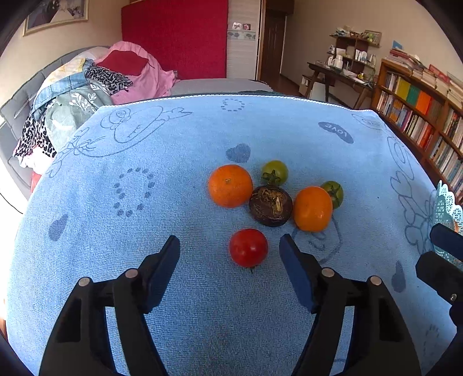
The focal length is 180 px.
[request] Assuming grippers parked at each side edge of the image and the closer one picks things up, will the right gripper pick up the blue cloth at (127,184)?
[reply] no
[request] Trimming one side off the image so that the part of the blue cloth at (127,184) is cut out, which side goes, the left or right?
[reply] left
